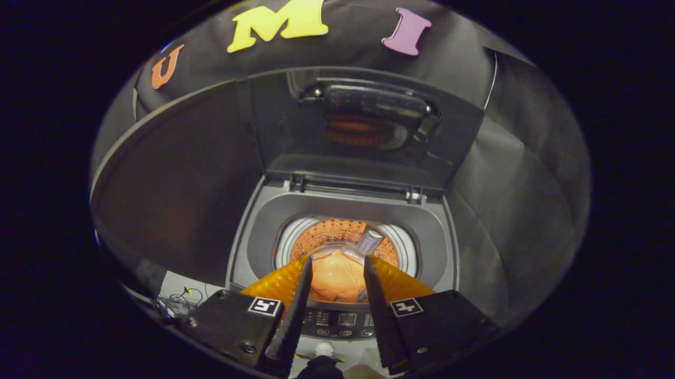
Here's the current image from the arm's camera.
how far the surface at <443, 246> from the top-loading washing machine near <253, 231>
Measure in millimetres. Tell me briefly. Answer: About 311 mm apart.
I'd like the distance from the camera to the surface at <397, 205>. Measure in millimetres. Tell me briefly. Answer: About 283 mm from the camera.
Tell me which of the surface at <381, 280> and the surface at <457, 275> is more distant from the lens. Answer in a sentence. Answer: I think the surface at <457, 275>.
